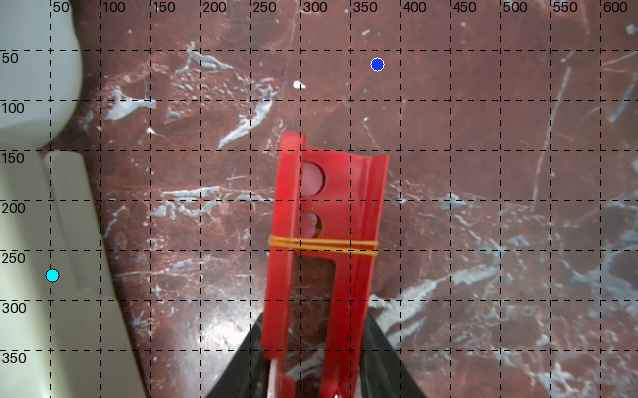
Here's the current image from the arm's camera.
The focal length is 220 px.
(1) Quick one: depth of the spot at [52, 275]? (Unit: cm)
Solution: Estimated at 9 centimetres.
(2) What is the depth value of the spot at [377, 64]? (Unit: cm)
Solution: The camera is 10 centimetres from the spot at [377, 64].
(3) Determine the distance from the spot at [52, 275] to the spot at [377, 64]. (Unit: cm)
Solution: approx 16 centimetres
